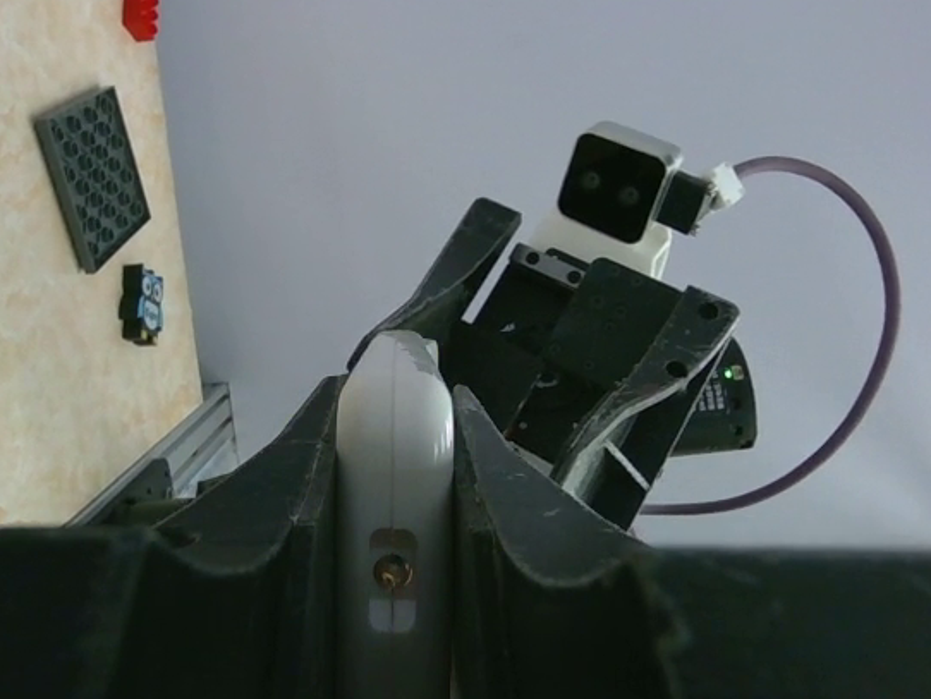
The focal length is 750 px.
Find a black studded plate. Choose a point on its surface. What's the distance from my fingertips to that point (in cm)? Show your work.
Where the fingertips would meet: pixel (393, 400), depth ≈ 14.9 cm
Black studded plate: pixel (79, 127), depth ≈ 60.8 cm
Ahead = object depth - fingertip depth = 60.8 - 14.9 = 45.9 cm
Right of the fingertips ≈ -25.8 cm
Down from the fingertips ≈ -16.4 cm
Straight-line distance = √(ahead² + right² + down²) = √(45.9² + (-25.8)² + (-16.4)²) = 55.1 cm
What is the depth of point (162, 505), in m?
0.639
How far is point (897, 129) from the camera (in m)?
0.795
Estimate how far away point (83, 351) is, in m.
0.605
